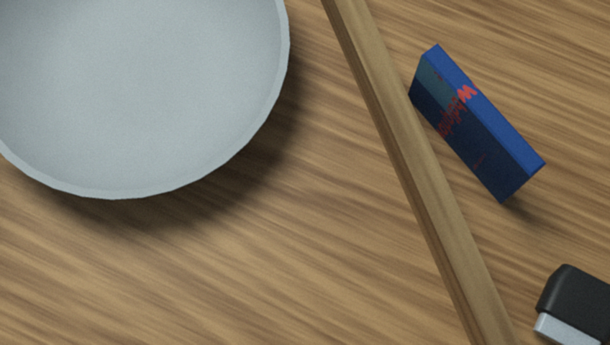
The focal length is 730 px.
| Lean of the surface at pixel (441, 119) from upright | 0 deg |
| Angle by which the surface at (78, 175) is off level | 51 deg |
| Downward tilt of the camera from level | 74 deg |
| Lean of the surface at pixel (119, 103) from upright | 90 deg |
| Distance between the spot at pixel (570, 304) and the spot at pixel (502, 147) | 0.062 meters |
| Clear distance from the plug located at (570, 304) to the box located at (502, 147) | 0.030 meters |
